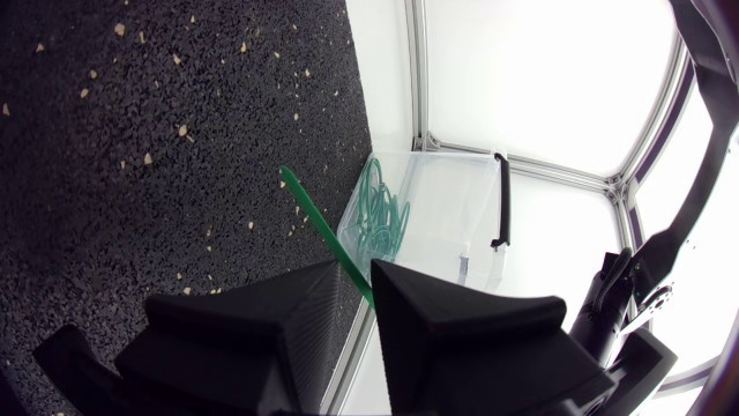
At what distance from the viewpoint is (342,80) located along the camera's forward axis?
237 mm

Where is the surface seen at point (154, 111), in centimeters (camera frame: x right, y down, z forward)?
(-8.4, -3.4, 8.0)

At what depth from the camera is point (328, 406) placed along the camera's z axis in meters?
0.405

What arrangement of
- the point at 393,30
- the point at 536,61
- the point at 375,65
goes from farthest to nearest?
the point at 536,61 → the point at 393,30 → the point at 375,65

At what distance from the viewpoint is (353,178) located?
0.314 metres

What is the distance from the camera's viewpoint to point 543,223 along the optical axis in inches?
24.16

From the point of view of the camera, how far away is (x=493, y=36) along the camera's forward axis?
0.477 metres

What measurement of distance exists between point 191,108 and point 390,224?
22.3cm

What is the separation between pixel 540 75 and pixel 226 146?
70.5 centimetres

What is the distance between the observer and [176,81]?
3.38 inches

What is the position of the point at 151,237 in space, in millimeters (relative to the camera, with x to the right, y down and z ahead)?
(-91, 19, 88)

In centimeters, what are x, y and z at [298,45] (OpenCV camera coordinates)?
(-4.3, -10.6, 16.2)

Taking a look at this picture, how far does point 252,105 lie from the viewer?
13.7 cm

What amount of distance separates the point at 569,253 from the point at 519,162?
1.056ft

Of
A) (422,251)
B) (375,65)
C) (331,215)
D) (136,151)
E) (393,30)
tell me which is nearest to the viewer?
(136,151)

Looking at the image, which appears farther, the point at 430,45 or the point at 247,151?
the point at 430,45

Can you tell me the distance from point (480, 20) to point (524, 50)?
0.130 meters

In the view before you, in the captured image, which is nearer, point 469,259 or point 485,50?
point 469,259

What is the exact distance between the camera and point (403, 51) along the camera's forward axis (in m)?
0.502

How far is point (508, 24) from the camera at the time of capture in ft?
1.435

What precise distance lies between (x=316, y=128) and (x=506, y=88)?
59.8 cm

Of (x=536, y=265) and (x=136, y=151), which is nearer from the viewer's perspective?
(x=136, y=151)

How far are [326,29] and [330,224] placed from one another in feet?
0.629
